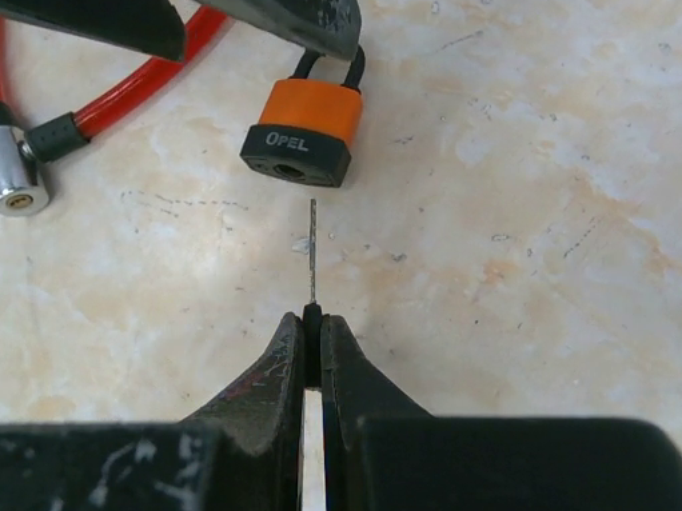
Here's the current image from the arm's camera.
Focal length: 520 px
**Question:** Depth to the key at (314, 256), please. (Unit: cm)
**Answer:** Approx. 23.2 cm.

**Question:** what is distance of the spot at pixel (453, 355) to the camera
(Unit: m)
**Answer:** Approx. 0.213 m.

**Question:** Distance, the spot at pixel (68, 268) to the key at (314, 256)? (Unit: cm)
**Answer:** Approx. 12.5 cm.

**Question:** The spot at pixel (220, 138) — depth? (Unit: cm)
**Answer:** Approx. 25.4 cm.

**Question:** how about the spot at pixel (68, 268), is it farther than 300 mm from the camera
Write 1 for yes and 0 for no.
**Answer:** 0

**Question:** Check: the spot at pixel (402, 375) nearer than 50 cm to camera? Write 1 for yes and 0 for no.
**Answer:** 1

